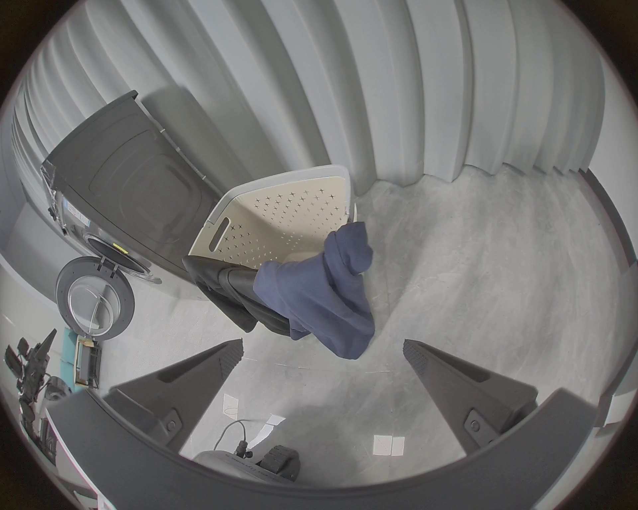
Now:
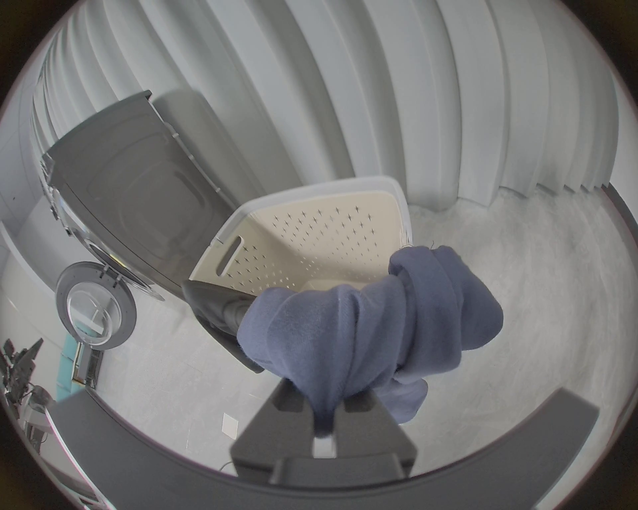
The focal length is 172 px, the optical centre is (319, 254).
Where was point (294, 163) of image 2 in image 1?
[273, 149]
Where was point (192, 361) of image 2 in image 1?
[191, 337]
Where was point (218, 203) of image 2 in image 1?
[206, 190]
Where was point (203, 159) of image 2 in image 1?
[188, 150]
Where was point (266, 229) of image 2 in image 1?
[250, 210]
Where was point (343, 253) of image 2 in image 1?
[315, 228]
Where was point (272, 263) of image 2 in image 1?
[256, 239]
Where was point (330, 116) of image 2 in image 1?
[303, 106]
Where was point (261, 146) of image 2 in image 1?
[241, 136]
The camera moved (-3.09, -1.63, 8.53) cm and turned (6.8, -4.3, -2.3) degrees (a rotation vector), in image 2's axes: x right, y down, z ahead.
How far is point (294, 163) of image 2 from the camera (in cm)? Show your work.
In image 1: (273, 149)
Lens distortion: too large to triangulate
Estimated depth ≈ 60.7 cm
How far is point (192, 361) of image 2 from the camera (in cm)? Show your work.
In image 1: (191, 337)
Lens distortion: too large to triangulate
Estimated depth ≈ 60.0 cm
